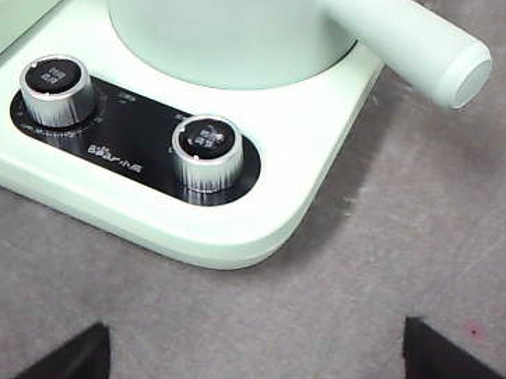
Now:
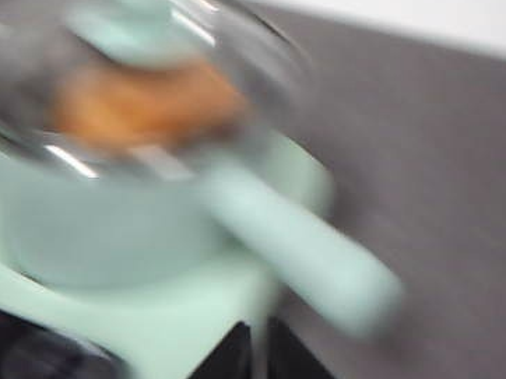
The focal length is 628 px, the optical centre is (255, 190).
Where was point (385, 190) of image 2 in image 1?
[467, 10]
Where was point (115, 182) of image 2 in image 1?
out of view
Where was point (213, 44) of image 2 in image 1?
out of view
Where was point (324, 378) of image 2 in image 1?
on the gripper
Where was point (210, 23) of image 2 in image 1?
out of view
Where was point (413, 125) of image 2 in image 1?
out of view
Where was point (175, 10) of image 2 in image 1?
out of view
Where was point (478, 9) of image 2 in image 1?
out of view
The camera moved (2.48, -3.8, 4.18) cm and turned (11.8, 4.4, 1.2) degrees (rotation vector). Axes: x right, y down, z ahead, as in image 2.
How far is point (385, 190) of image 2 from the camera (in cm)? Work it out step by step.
Same point in image 1: (467, 10)
Lens distortion: small
Without the rotation = (467, 10) rotated by (-11.8, -4.4, -1.2) degrees = (406, 143)
Disparity in y = 143 − 190 = -47 px
Pixels from centre = 143 − 190 = -47 px
Depth = (focal length × move down − pixels from centre × move ahead) ÷ disparity = (628 × (-3.8) − (-47) × 4.18) ÷ (-47) = (-2386.4 − (-196.46)) ÷ (-47) = -2189.94 ÷ (-47) = 46.6 cm
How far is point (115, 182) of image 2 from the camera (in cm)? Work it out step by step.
Same point in image 1: out of view, so can't triangulate
Depth by eye ≈ 25.2 cm
